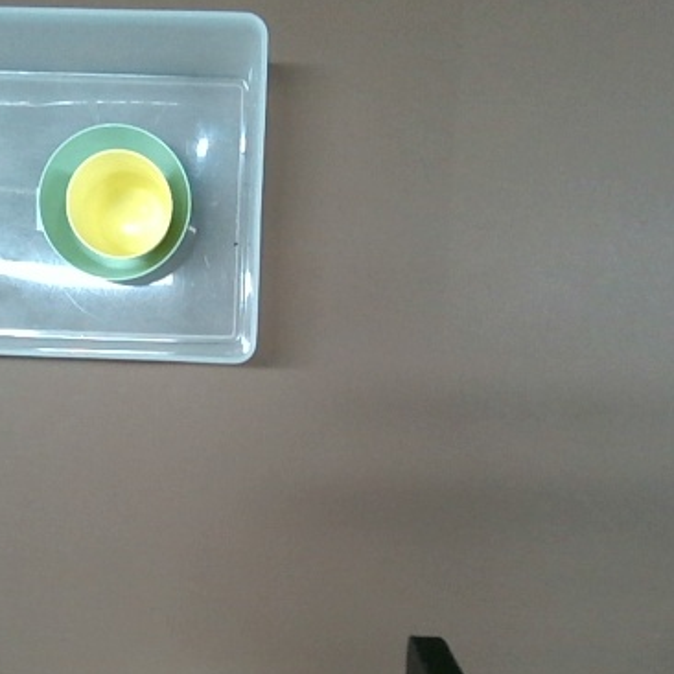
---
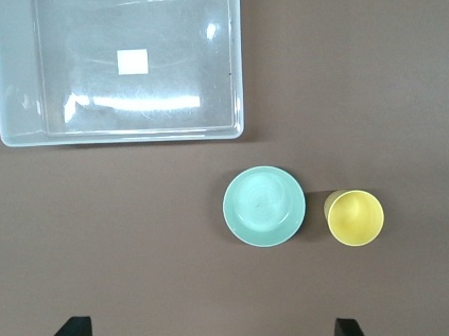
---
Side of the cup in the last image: right.
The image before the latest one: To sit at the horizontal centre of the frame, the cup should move right.
